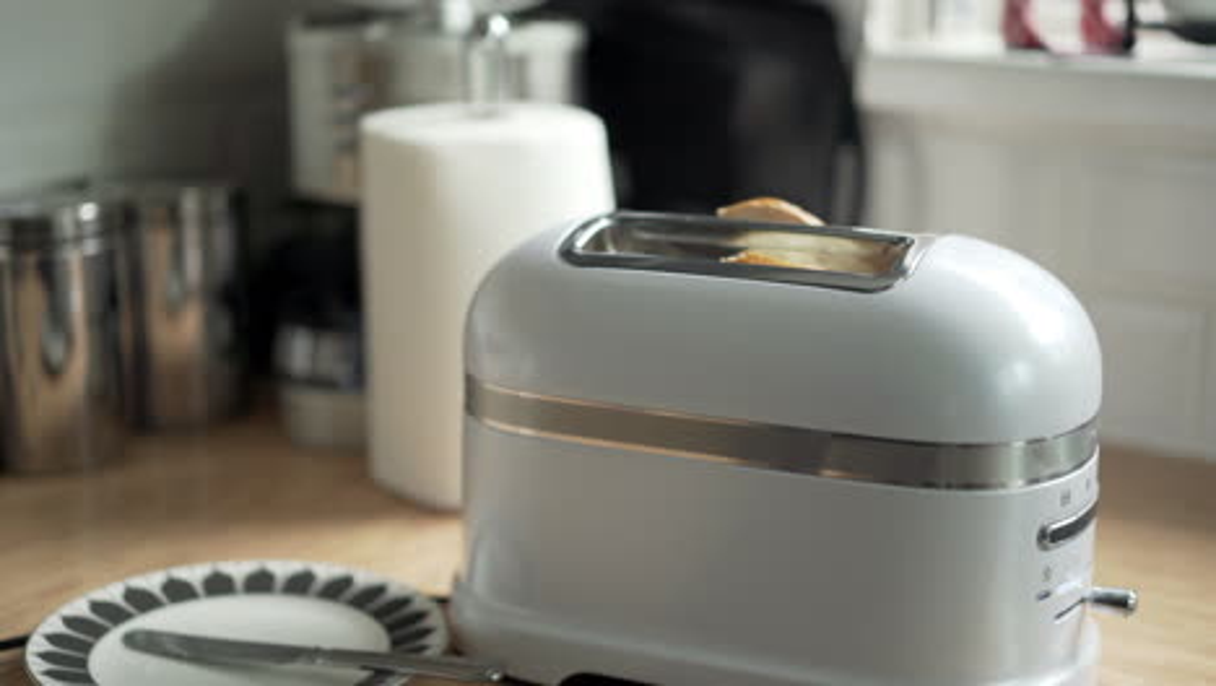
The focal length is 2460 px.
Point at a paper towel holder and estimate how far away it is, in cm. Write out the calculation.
Location: (487, 63)
Opposite edges: (481, 115), (492, 14)
Size in pixels = √((492 - 481)² + (115 - 14)²) = 102 px
True size ≈ 6.2 cm
Depth = focal length · true size / size in pixels = 2460 · 6.2 / 102 = 149.5 cm
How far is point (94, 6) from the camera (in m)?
1.599
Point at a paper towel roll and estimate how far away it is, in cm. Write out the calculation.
Location: (450, 250)
Opposite edges: (378, 479), (507, 105)
Size in pixels = √((507 - 378)² + (479 - 105)²) = 396 px
True size ≈ 23.1 cm
Depth = focal length · true size / size in pixels = 2460 · 23.1 / 396 = 143.5 cm
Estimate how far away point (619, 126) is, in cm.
168.2
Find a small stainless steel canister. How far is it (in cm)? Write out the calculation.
Location: (185, 302)
Opposite edges: (180, 183), (188, 427)
Size in pixels = √((188 - 180)² + (427 - 183)²) = 244 px
True size ≈ 15.7 cm
Depth = focal length · true size / size in pixels = 2460 · 15.7 / 244 = 158.3 cm
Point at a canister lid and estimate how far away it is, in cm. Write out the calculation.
Location: (170, 196)
Opposite edges: (97, 193), (237, 196)
Size in pixels = √((237 - 97)² + (196 - 193)²) = 140 px
True size ≈ 8.9 cm
Depth = focal length · true size / size in pixels = 2460 · 8.9 / 140 = 156.4 cm
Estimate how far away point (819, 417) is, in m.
1.134
